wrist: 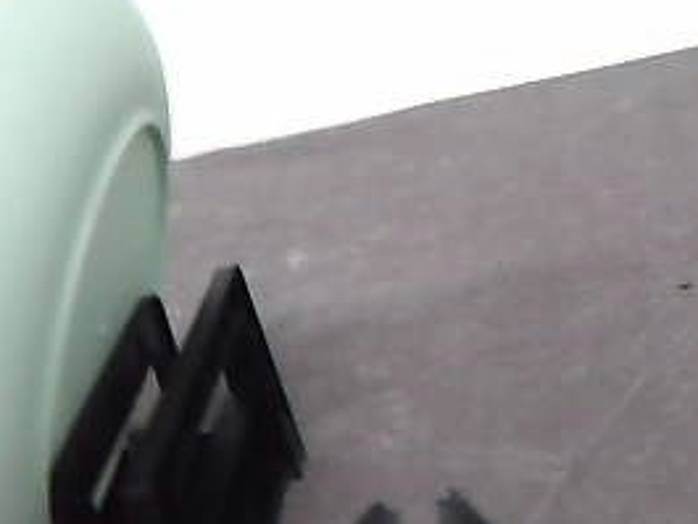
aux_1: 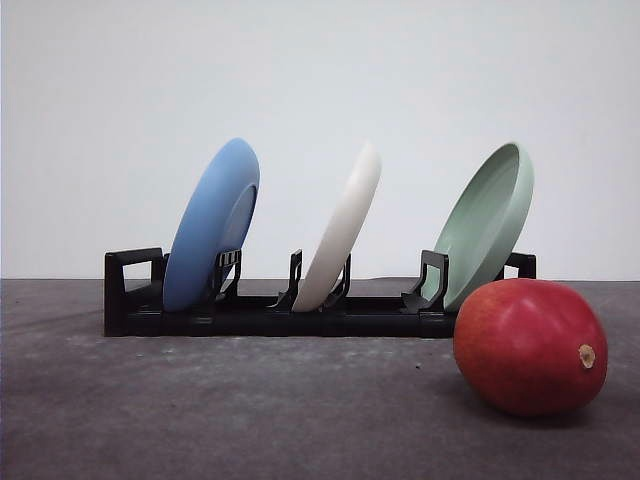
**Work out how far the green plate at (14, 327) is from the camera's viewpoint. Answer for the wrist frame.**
26.2 cm

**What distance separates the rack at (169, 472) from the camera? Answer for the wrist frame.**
30.4 cm

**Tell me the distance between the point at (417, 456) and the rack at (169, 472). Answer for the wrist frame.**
12.5 cm

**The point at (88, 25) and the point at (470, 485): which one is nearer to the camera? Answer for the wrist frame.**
The point at (88, 25)

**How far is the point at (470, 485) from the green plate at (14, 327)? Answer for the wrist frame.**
17.5 cm

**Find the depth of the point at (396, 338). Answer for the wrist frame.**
48.4 cm

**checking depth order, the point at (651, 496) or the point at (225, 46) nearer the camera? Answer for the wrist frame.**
The point at (651, 496)

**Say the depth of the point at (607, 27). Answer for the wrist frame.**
71.2 cm

